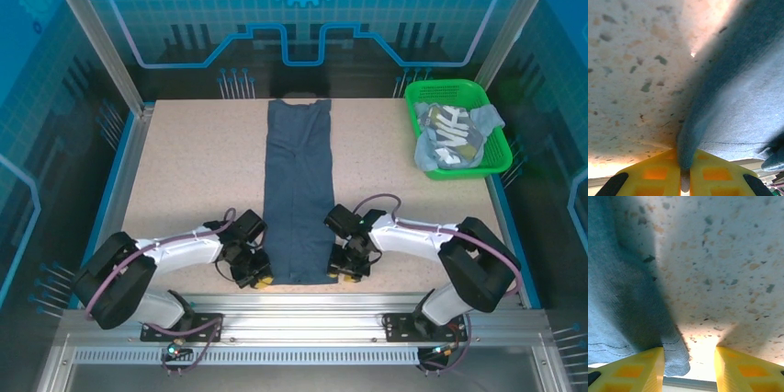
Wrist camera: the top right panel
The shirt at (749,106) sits 8.0 cm from the camera.
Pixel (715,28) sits 4.3 cm from the camera.
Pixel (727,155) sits 12.2 cm from the camera.
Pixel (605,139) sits 6.4 cm from the camera.
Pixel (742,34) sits 4.8 cm from the camera.
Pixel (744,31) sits 4.7 cm from the camera.
